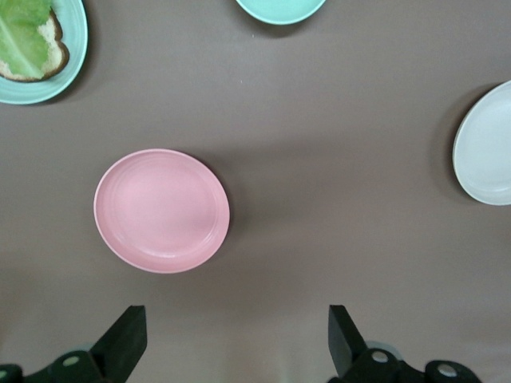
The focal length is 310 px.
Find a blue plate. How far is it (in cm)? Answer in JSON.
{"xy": [20, 93], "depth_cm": 40.6}
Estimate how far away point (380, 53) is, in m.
0.43
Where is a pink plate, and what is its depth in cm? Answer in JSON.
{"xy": [162, 203], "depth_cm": 47.9}
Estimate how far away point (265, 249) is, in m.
0.52
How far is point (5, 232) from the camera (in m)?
0.47
